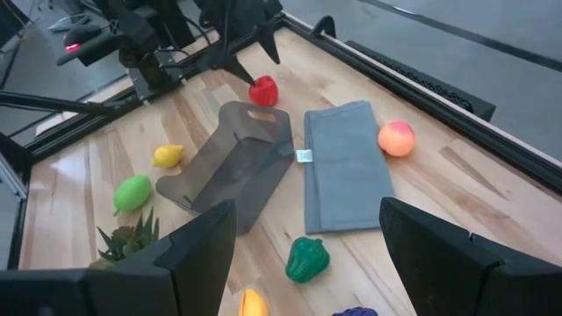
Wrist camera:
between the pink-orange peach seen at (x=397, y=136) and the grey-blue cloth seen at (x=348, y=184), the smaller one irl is the pink-orange peach.
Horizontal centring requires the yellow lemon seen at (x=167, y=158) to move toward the right.
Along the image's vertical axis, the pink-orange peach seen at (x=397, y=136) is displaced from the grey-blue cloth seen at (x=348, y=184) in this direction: up.
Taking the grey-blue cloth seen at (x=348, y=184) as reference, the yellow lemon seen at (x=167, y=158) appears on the left side in the photo.
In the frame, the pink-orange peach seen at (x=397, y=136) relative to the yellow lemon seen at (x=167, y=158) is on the right.
